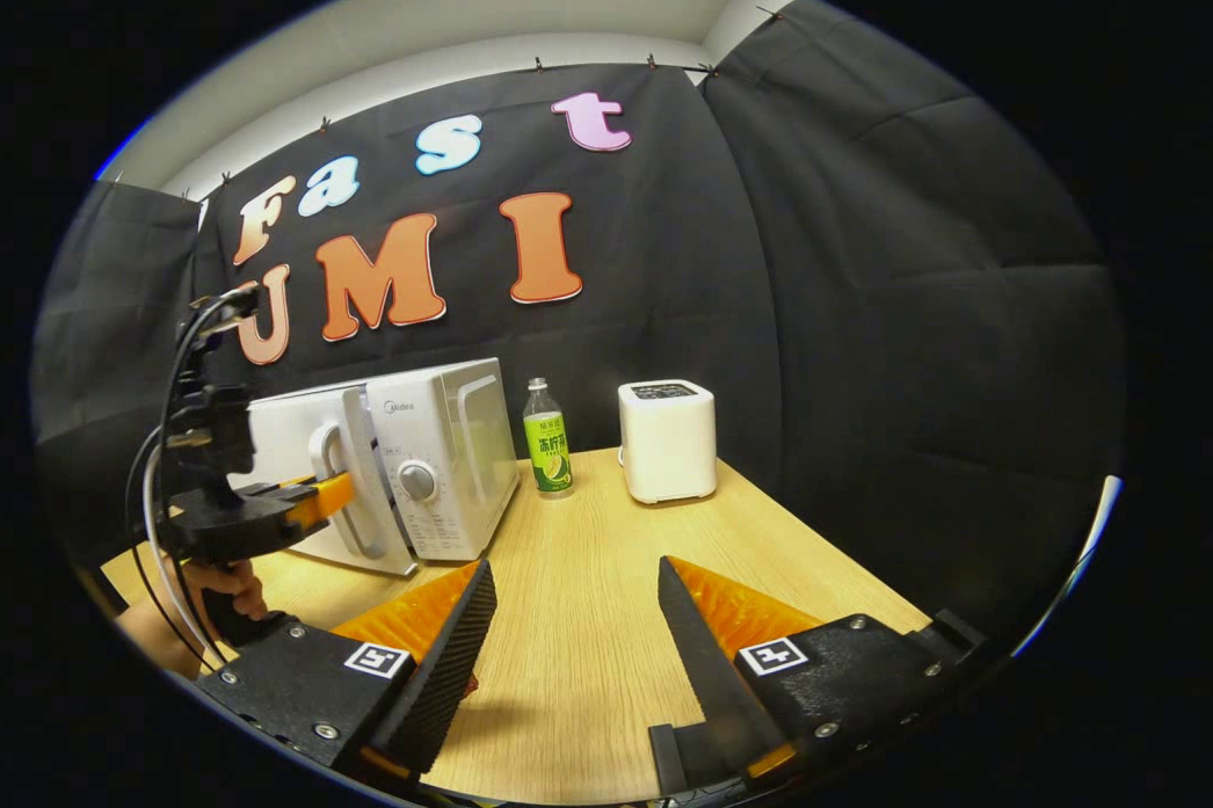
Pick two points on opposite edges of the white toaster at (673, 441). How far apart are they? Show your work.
Actual span ~ 12.4 cm
Edges: (622, 444), (716, 439)
Span in the image = sqrt((716 - 622)**2 + (444 - 439)**2) = 94 px
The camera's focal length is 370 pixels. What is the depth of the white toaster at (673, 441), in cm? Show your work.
Depth = focal length * actual span / span in the image = 370 * 12.4 / 94 = 48.8 cm
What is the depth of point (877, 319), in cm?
52.5
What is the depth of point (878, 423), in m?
0.560
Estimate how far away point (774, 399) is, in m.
0.795
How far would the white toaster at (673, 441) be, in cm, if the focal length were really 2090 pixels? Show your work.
Depth = focal length * actual span / span in the image = 2090 * 12.4 / 94 = 275.7 cm
